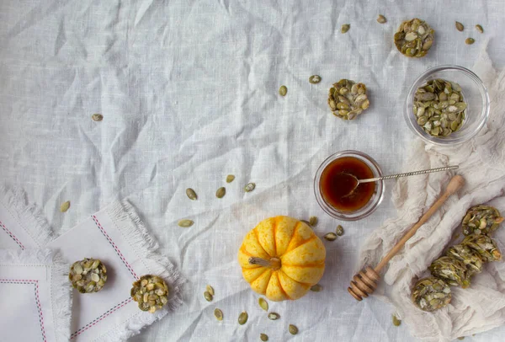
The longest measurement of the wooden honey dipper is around 0.159m.
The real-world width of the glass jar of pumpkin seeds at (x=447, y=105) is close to 0.084m.
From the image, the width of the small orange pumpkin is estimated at 0.082m.
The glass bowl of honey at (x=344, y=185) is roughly 0.069m across.
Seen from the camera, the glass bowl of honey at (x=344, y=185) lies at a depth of 0.680m.
